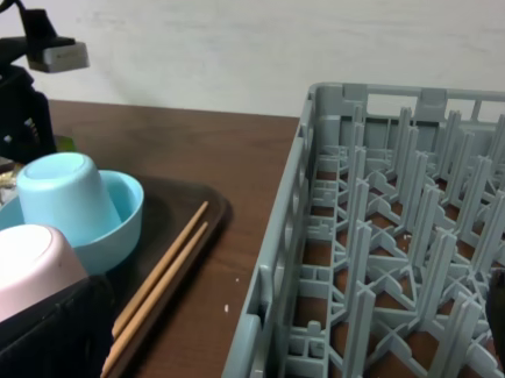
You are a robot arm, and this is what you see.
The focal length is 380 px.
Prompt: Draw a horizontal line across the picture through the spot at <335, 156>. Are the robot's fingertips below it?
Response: Yes.

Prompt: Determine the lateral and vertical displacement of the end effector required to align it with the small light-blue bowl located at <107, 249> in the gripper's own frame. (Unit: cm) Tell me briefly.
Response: Go 14.7 cm left and 11.2 cm down.

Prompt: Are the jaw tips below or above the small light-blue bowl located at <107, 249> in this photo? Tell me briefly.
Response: The jaw tips appear below the small light-blue bowl located at <107, 249> in the photo.

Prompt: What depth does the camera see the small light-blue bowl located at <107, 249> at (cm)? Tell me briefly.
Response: 29.8 cm from the camera.

